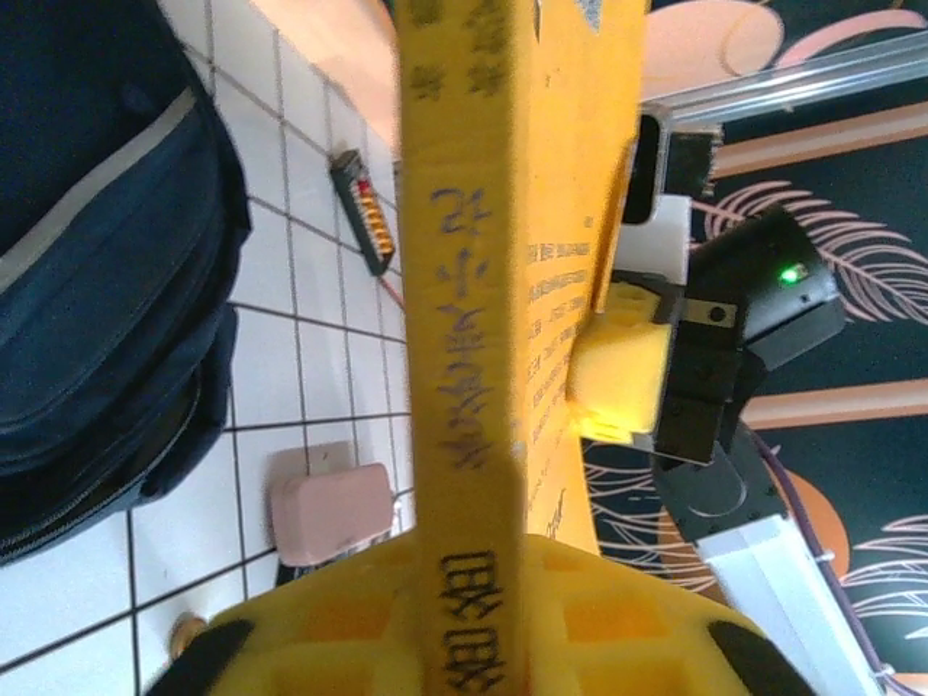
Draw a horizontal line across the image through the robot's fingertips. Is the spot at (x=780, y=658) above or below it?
below

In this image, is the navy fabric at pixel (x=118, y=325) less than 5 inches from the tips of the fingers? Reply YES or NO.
NO

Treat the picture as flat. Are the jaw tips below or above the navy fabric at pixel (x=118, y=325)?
below

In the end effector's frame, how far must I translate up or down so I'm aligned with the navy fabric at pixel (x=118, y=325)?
1.5 inches down

